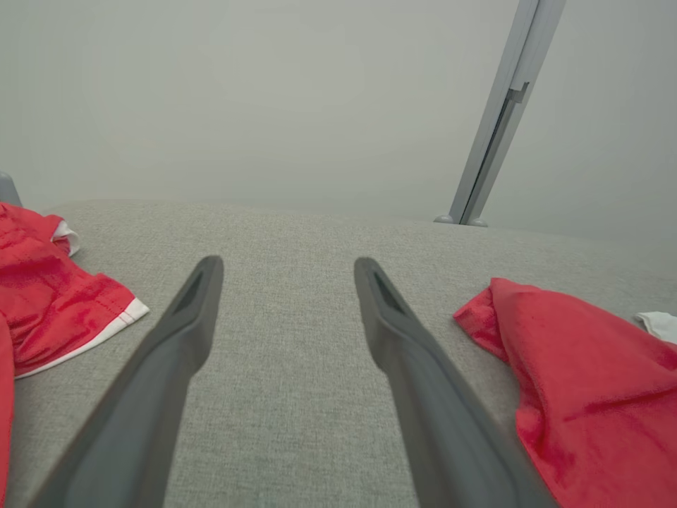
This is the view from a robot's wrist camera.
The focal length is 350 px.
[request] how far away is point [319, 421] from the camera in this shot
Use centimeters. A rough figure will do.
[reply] Depth: 19 cm.
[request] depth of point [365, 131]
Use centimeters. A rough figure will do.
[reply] 66 cm or so.
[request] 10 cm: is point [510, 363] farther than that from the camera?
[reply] yes
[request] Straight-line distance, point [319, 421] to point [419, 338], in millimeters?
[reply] They're about 138 mm apart.
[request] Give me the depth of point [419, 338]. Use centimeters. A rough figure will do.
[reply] It's about 8 cm away.
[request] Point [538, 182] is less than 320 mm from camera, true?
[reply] no
